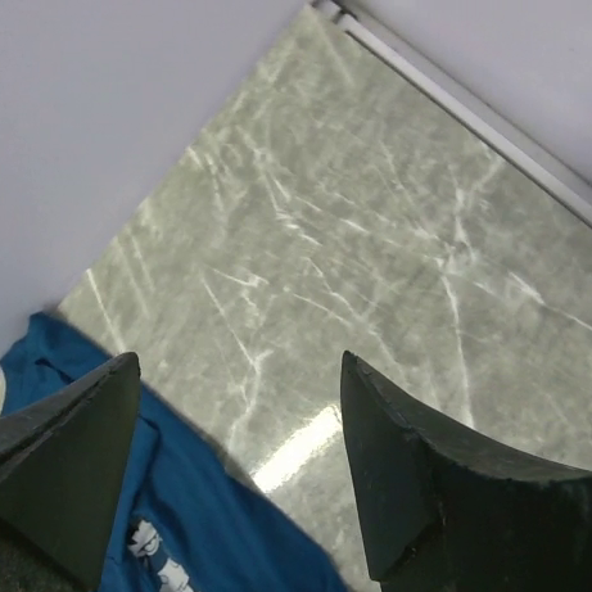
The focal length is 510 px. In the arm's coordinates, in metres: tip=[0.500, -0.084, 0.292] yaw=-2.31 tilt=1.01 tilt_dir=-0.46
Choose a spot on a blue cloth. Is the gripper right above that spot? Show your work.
Blue cloth: at (224, 538)
Spot straight below the gripper: (391, 353)
Offset right in the picture ≈ -0.146 m
Offset up in the picture ≈ -0.163 m
Picture right, in the arm's axes = (cos(yaw), sin(yaw)) = (cos(-2.31), sin(-2.31)) = (-0.674, -0.739)
Picture up, in the arm's axes = (-sin(yaw), cos(yaw)) = (0.739, -0.674)
Move = offset right * picture right + offset up * picture up = -0.146 * (-0.674, -0.739) + (-0.163) * (0.739, -0.674) = (-0.022, 0.218) m
Goal = tip + move = (0.500, -0.084) + (-0.022, 0.218) = (0.478, 0.134) m
Length of the move = sqrt((-0.022)^2 + 0.218^2) = 0.219 m
Lined up (within 0.02 m)? 0.219 >= 0.02, so no
